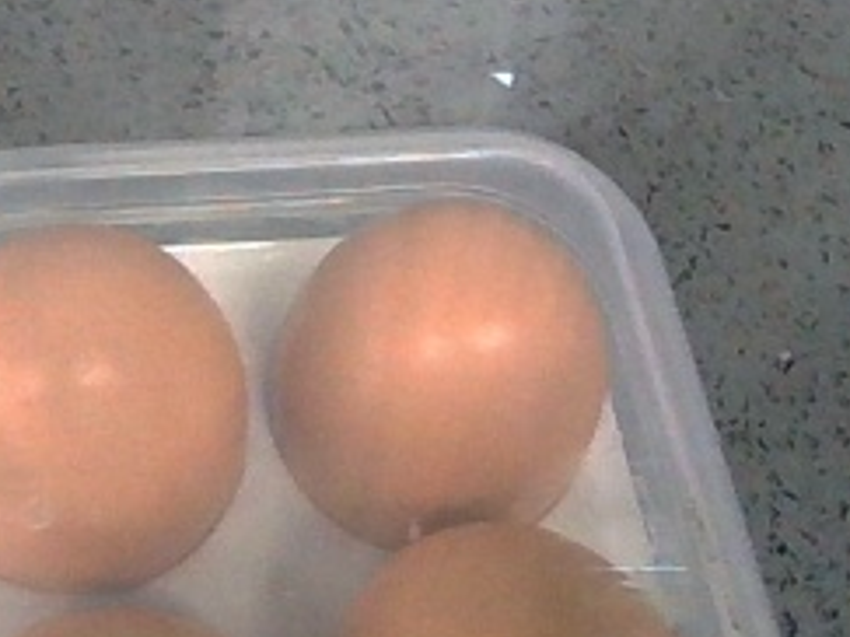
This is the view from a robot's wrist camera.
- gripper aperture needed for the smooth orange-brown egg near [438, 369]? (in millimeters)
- 38 mm
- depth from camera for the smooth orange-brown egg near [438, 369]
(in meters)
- 0.153 m
